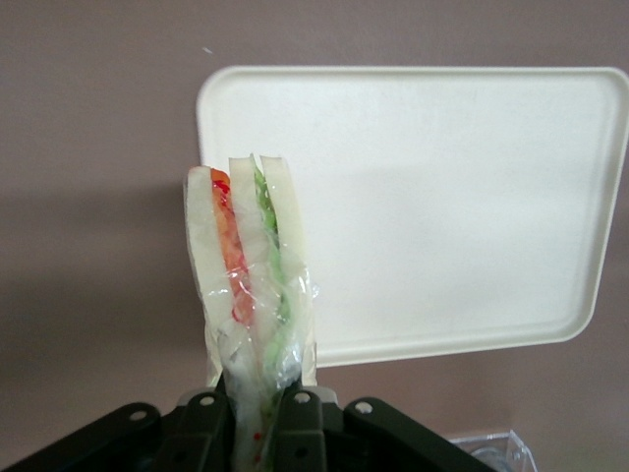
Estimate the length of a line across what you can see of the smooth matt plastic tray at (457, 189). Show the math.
True size ≈ 27.0 cm
Edges: (413, 68), (413, 356)
Apparent size = 356 − 68 = 288 px
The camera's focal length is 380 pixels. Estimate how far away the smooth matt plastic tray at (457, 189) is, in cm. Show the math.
Depth = focal length × true size ÷ apparent size = 380 × 27.0 ÷ 288 = 35.6 cm
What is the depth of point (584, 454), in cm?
45.7
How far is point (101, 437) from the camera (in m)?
0.097
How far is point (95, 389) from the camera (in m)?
0.350
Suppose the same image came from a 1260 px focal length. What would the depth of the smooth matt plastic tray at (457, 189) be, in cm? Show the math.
Depth = focal length × true size ÷ apparent size = 1260 × 27.0 ÷ 288 = 118.1 cm
